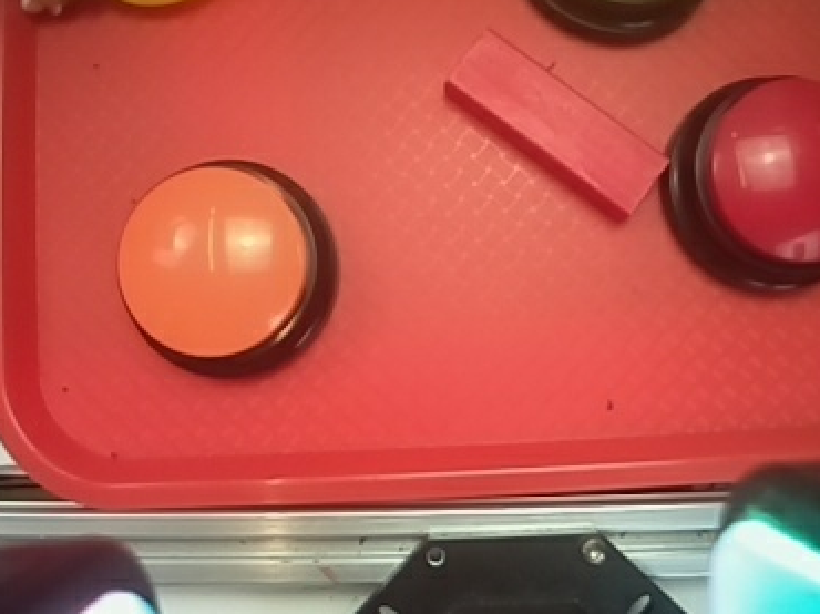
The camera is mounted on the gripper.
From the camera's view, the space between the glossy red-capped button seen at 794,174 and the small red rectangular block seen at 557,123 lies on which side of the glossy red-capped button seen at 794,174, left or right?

Left

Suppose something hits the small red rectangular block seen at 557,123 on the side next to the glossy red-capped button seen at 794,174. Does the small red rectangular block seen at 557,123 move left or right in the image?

Left

